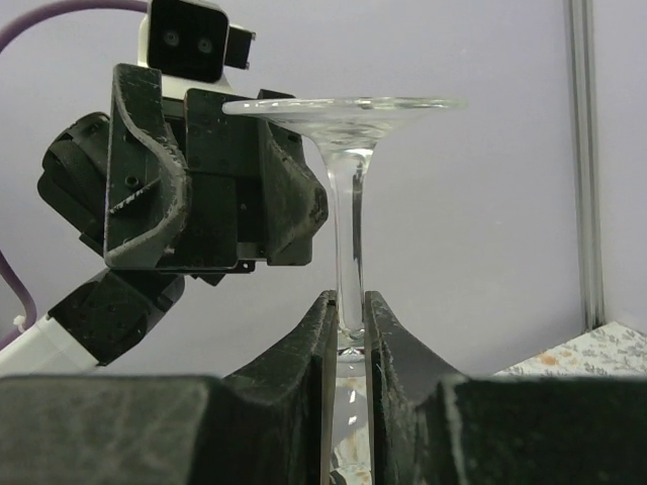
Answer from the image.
Operator: depth from camera for the spot at x=192, y=167
Round it.
Robot: approx. 23 centimetres
Operator: How much distance separates the camera from the spot at x=503, y=149? Round it.
Robot: approx. 76 centimetres
Operator: Figure out whether the spot at x=112, y=317 or the spot at x=290, y=35 is nearer the camera.
Robot: the spot at x=112, y=317
